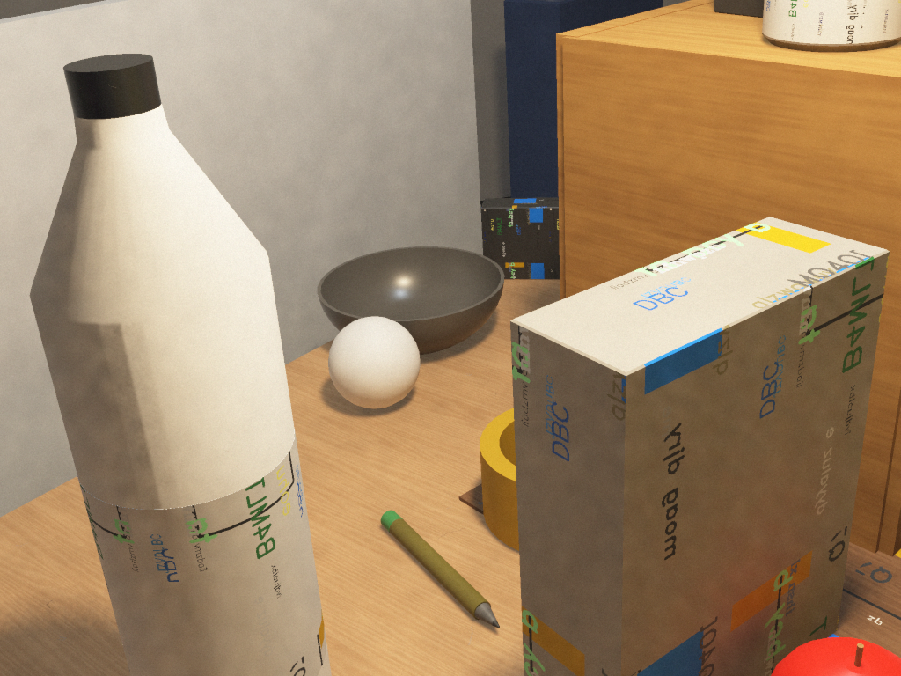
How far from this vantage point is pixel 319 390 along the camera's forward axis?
78.0 cm

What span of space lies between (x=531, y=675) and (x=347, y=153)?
64.9 cm

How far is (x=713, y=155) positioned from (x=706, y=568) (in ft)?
0.79

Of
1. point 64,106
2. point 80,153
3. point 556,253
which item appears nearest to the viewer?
point 80,153

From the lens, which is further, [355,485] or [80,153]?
[355,485]

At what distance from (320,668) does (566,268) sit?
0.31m

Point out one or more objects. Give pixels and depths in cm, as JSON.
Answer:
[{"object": "ball", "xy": [374, 362], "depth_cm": 71.0}, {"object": "bottle", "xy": [175, 396], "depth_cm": 36.4}]

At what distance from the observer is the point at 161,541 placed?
390mm

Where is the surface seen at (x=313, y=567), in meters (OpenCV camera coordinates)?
(-0.060, 0.101, 0.451)

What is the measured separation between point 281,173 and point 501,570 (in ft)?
1.63

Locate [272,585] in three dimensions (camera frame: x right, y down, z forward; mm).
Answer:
(-73, 101, 417)

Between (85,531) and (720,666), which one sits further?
(85,531)

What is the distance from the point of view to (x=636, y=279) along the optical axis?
0.41m

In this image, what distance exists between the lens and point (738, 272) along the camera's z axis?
41.3 centimetres

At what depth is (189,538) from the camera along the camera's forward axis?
39.0 centimetres

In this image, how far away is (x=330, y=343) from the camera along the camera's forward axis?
85.1 centimetres

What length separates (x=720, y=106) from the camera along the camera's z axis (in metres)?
0.54

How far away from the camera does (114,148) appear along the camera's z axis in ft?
1.15
